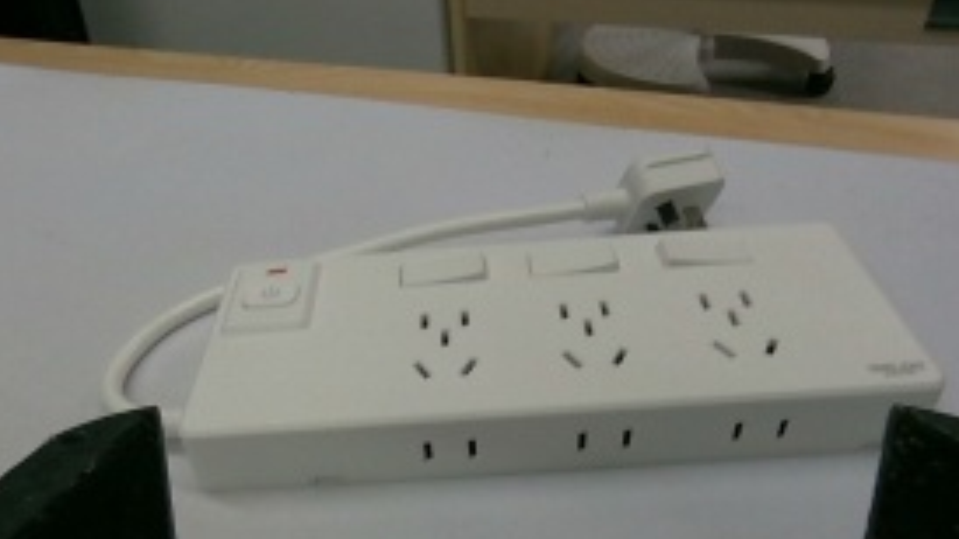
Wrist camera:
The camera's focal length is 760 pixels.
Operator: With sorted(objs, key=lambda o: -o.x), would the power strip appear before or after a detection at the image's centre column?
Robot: Before.
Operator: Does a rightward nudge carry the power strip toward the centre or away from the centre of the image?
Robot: Away from the centre.
